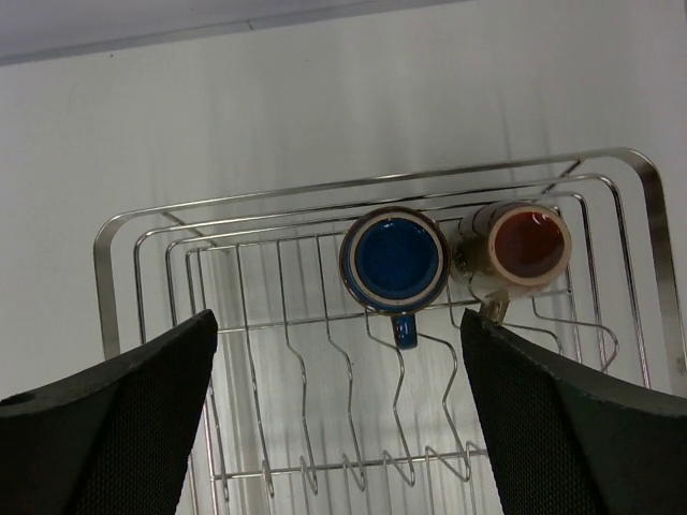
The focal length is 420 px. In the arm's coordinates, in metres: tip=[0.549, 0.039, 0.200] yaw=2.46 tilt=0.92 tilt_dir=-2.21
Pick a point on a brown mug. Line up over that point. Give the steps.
Brown mug: at (511, 247)
Going straight down, the gripper lands at: (349, 296)
Gap right in the image ≈ 0.086 m
Gap up in the image ≈ 0.030 m
Image right, in the arm's axes = (cos(yaw), sin(yaw)) = (cos(2.46), sin(2.46)) = (-0.777, 0.630)
Image up, in the arm's axes = (-sin(yaw), cos(yaw)) = (-0.630, -0.777)
Move = gap right × image right + gap up × image up = 0.086 × (-0.777, 0.630) + 0.030 × (-0.630, -0.777) = (-0.086, 0.031) m
New position = tip + move = (0.549, 0.039) + (-0.086, 0.031) = (0.463, 0.070) m
Length of the move = √((-0.086)² + 0.031²) = 0.091 m
Lined up already (within 0.02 m)? 0.091 ≥ 0.02, so no
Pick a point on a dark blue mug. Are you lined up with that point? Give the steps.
Dark blue mug: at (394, 256)
Going straight down, the gripper lands at: (349, 296)
Gap right in the image ≈ 0.027 m
Gap up in the image ≈ 0.026 m
Image right, in the arm's axes = (cos(yaw), sin(yaw)) = (cos(2.46), sin(2.46)) = (-0.777, 0.630)
Image up, in the arm's axes = (-sin(yaw), cos(yaw)) = (-0.630, -0.777)
Move = gap right × image right + gap up × image up = 0.027 × (-0.777, 0.630) + 0.026 × (-0.630, -0.777) = (-0.037, -0.003) m
New position = tip + move = (0.549, 0.039) + (-0.037, -0.003) = (0.512, 0.036) m
Length of the move = √((-0.037)² + (-0.003)²) = 0.037 m
Lined up (within 0.02 m)? 0.037 ≥ 0.02, so no
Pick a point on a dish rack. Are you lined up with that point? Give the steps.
Dish rack: at (325, 421)
Going straight down, the gripper lands at: (349, 296)
Gap right in the image ≈ -0.019 m
Gap up in the image ≈ -0.098 m
Image right, in the arm's axes = (cos(yaw), sin(yaw)) = (cos(2.46), sin(2.46)) = (-0.777, 0.630)
Image up, in the arm's axes = (-sin(yaw), cos(yaw)) = (-0.630, -0.777)
Move = gap right × image right + gap up × image up = -0.019 × (-0.777, 0.630) + (-0.098) × (-0.630, -0.777) = (0.077, 0.064) m
New position = tip + move = (0.549, 0.039) + (0.077, 0.064) = (0.626, 0.103) m
Length of the move = √(0.077² + 0.064²) = 0.100 m
Lined up (within 0.02 m)? 0.100 ≥ 0.02, so no
